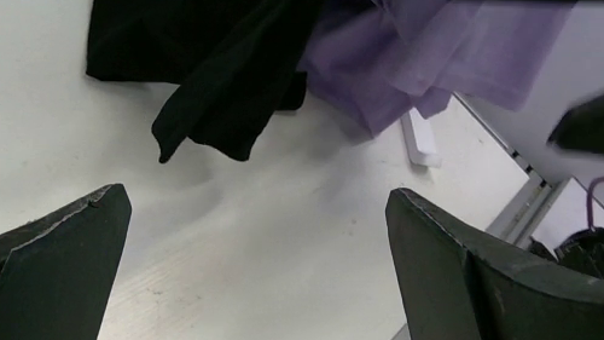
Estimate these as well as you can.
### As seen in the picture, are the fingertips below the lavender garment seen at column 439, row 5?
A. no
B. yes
B

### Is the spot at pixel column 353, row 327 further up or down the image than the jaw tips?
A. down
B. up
A

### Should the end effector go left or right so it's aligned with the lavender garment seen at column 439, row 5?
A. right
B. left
A

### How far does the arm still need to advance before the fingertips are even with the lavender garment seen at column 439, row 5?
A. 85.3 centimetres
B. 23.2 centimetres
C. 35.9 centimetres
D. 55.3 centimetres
B

